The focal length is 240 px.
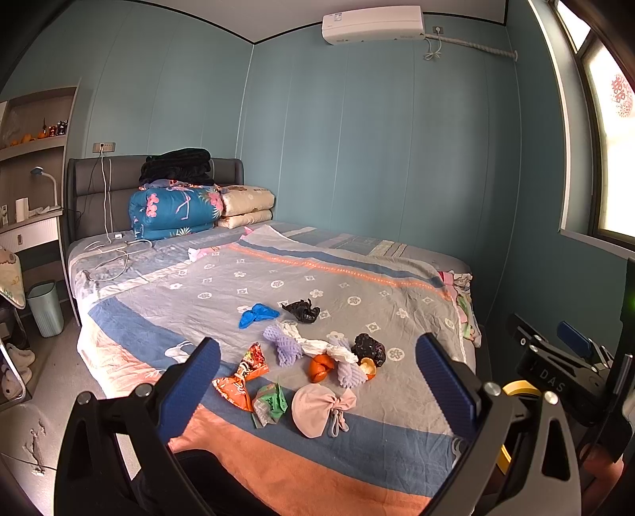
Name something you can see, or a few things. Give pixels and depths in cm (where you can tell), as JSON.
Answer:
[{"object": "orange snack wrapper", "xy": [242, 377], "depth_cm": 38.3}, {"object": "blue glove", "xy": [258, 314], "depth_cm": 65.7}, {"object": "pink drawstring pouch", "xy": [318, 409], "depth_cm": 35.5}, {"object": "pale teal bin", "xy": [46, 308]}, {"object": "bedspread", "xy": [357, 445], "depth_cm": 30.8}, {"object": "green wrapper", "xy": [270, 403], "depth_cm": 34.7}]

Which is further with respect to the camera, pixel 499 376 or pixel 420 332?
pixel 499 376

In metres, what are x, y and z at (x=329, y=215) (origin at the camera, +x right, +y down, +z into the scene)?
(0.098, -0.471, 2.078)

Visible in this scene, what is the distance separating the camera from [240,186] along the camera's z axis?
2.14m

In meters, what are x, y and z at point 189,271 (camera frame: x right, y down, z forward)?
(-0.532, 0.006, 0.919)

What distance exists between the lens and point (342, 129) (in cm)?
181.6

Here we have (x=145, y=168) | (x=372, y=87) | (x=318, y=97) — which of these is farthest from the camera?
(x=318, y=97)

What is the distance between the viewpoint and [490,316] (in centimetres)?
150.6

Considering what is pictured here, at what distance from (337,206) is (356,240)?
42.3 centimetres

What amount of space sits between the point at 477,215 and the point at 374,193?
0.83 metres

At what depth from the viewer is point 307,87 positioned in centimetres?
184.9

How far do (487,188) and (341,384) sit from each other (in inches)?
66.77

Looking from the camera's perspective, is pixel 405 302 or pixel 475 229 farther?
pixel 475 229

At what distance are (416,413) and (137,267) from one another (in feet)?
3.95

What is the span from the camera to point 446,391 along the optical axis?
7.9 centimetres

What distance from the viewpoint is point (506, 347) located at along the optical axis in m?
1.00

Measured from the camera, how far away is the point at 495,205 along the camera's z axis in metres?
1.37

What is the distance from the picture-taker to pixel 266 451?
0.28 m
